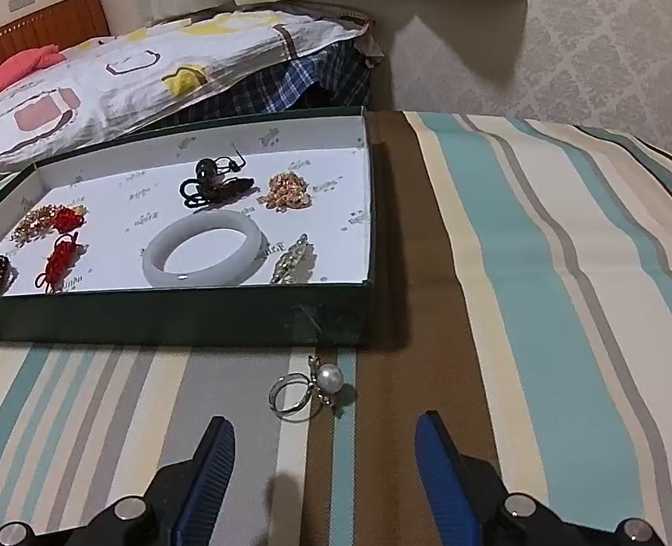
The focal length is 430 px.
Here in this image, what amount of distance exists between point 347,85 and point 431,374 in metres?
0.929

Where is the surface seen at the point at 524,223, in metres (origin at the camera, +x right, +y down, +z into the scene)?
(0.115, -0.033, 0.240)

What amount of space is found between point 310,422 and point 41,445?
123mm

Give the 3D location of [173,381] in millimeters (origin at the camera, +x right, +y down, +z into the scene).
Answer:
(-70, 46, 168)

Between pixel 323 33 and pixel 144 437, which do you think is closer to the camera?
pixel 144 437

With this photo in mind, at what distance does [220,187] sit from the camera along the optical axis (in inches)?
10.97

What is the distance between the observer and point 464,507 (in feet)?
0.225

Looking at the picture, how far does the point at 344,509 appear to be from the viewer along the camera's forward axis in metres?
0.122

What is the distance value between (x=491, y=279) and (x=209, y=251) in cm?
15.6

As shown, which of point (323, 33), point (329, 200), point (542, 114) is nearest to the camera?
point (329, 200)

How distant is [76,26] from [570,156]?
2818 millimetres

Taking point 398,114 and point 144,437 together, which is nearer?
point 144,437

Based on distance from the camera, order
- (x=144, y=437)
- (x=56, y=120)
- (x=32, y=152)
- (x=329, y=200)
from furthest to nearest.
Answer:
(x=56, y=120) > (x=32, y=152) > (x=329, y=200) > (x=144, y=437)

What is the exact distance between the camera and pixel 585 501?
0.366ft

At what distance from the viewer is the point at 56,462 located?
5.33 inches

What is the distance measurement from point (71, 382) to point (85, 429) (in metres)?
0.032

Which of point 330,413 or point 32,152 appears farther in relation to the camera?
point 32,152

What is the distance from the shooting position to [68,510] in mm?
119

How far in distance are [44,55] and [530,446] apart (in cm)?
241.8

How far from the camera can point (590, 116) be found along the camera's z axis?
0.650 m

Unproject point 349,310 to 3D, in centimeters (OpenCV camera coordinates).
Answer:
(0.5, 1.4, 16.1)

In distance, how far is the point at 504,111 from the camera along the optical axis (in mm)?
786

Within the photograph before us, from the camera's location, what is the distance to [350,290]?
0.154m
